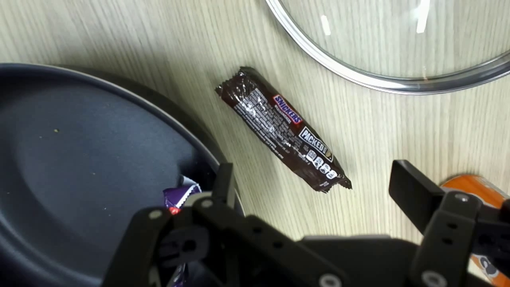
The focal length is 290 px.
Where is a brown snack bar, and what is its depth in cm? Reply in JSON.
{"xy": [268, 113], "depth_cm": 22.1}
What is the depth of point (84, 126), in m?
0.250
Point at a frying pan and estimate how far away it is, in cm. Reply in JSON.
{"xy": [100, 146], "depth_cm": 25.7}
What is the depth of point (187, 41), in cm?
22.5
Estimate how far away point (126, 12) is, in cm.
21.7
